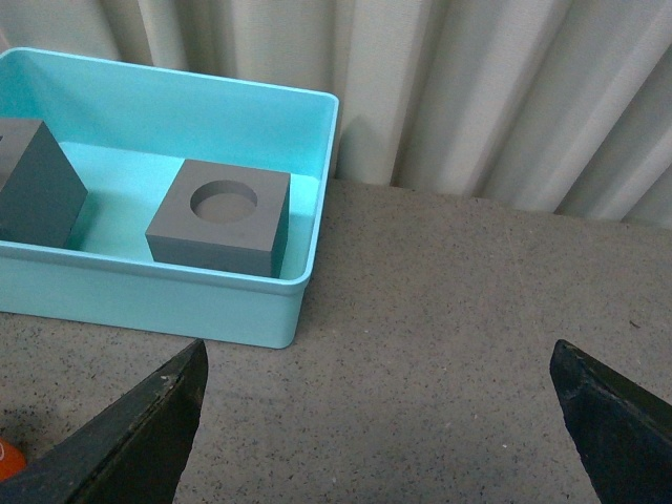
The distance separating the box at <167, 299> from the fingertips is 21.7 cm.
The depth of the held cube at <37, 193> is 31.8 cm.
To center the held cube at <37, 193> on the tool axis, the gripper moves 23.9 cm left and 4.7 cm down.
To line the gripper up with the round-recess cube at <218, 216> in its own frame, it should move 10.0 cm left and 6.6 cm down.
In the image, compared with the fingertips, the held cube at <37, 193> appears higher.
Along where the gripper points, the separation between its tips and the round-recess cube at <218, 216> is 22.0 cm.
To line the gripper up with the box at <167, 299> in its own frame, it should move 12.2 cm left and 9.5 cm down.
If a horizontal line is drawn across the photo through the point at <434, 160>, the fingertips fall below it.
